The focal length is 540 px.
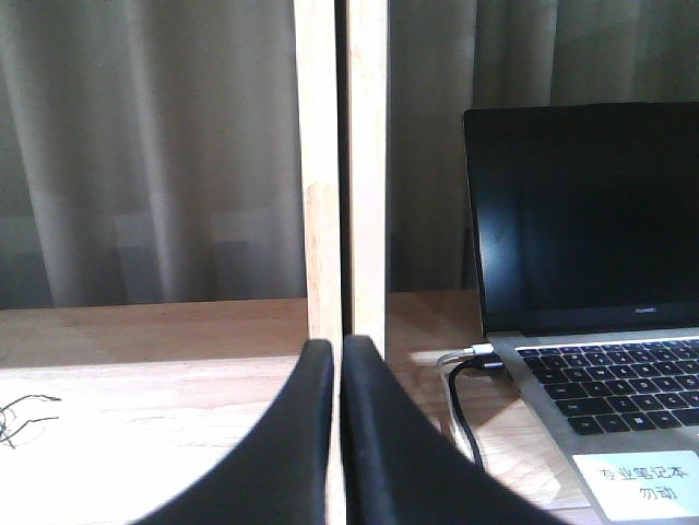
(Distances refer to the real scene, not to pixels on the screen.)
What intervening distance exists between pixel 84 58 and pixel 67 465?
41.7 cm

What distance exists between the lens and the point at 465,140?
52.0cm

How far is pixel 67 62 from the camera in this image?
581 mm

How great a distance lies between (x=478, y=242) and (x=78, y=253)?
45.8 cm

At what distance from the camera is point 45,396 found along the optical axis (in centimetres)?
44.7

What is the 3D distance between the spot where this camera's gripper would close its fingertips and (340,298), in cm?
16.7

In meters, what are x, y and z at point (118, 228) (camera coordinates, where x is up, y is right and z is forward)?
(0.015, -0.259, 0.638)

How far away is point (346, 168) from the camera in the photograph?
27.3 cm

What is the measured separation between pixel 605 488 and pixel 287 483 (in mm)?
327

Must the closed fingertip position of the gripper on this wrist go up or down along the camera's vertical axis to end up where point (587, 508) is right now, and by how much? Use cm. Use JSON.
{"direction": "down", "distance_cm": 12.7}

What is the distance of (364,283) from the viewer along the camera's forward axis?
288 mm

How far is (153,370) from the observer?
0.479m

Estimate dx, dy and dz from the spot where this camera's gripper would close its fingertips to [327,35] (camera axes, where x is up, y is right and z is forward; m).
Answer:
(0.120, -0.005, 0.118)

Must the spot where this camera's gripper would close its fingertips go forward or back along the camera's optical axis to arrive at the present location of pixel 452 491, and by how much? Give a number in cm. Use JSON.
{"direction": "back", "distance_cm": 5.6}

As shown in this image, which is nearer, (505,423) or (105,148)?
(505,423)

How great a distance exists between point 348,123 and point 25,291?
551 millimetres

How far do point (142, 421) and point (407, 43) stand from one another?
460 mm

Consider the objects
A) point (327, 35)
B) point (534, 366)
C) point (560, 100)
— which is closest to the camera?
point (327, 35)

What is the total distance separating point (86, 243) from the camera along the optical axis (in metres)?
0.638

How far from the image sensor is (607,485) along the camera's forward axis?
12.83 inches

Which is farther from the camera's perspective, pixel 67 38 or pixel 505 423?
pixel 67 38

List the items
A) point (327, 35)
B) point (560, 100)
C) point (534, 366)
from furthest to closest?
point (560, 100) → point (534, 366) → point (327, 35)

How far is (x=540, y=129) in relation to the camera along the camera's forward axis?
52.4 centimetres

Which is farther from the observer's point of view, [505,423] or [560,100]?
[560,100]

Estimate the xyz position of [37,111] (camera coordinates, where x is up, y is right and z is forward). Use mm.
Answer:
(140, -326, 589)

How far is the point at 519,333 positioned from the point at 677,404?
0.132 m

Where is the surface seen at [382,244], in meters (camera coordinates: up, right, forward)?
(-0.002, 0.023, 0.283)
